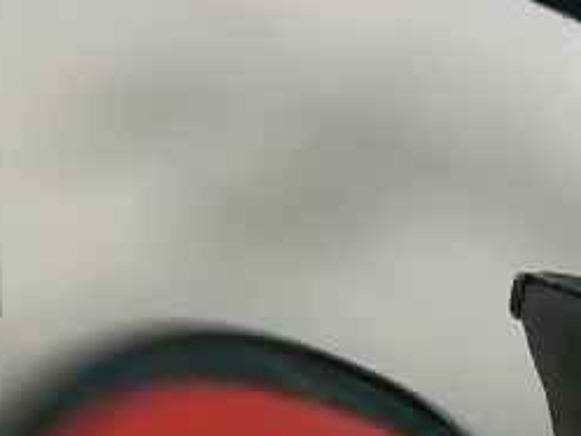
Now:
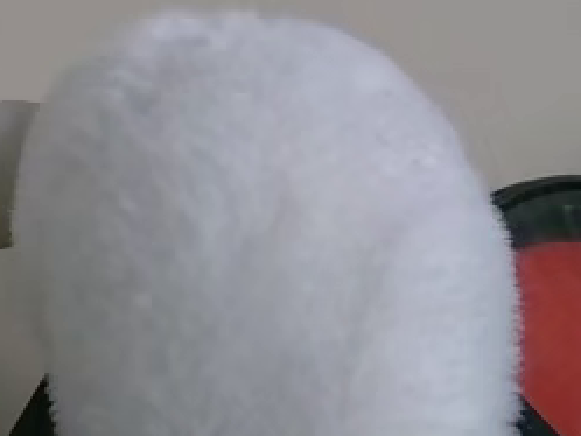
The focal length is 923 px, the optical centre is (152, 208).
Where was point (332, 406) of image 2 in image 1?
out of view
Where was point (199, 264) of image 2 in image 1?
out of view
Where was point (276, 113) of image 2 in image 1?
out of view
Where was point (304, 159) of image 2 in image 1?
out of view
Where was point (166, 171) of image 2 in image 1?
out of view
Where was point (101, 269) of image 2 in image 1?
out of view
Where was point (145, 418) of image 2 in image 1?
out of view
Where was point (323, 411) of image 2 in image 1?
out of view
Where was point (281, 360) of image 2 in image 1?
out of view
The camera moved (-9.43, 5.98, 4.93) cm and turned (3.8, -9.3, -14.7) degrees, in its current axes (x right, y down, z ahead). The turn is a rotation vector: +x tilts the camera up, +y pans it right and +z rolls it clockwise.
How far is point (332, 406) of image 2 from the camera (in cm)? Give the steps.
Match in image 1: out of view, so can't triangulate
Depth by eye ≈ 5.8 cm
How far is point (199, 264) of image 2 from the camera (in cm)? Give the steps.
Match in image 1: out of view, so can't triangulate
Depth by eye ≈ 6.0 cm
